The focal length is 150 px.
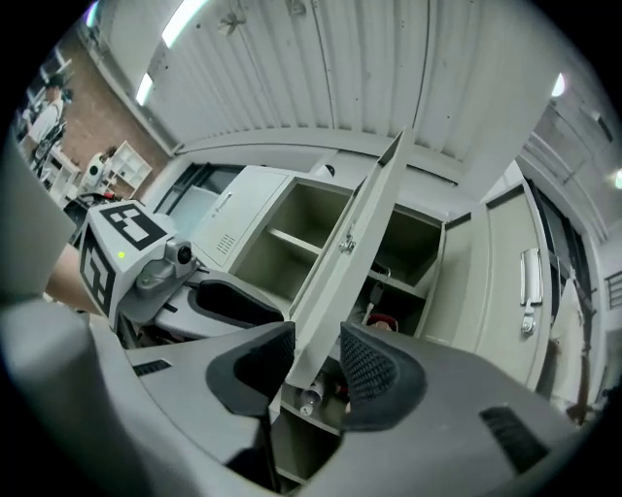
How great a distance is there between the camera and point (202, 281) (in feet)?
0.433

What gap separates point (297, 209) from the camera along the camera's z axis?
0.656m

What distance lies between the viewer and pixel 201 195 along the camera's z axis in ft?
6.903

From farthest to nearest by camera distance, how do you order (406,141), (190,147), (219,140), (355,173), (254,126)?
(190,147), (219,140), (254,126), (355,173), (406,141)

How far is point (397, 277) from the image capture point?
67.5 cm

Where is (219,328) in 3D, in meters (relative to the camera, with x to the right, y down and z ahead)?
(-0.070, 0.059, 0.092)

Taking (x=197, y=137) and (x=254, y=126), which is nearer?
(x=254, y=126)

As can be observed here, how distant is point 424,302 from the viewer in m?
0.351

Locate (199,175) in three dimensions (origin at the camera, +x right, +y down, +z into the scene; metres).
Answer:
(-2.337, -1.539, 2.430)

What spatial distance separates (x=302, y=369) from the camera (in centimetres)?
10.4

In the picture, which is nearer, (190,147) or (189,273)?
(189,273)

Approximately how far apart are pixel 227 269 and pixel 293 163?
1575 mm

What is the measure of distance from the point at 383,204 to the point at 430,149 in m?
1.476

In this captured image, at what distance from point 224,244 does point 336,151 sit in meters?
1.325

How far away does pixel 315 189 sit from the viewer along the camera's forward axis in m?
0.547

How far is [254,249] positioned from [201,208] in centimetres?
218.3

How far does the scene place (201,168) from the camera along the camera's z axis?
7.995ft
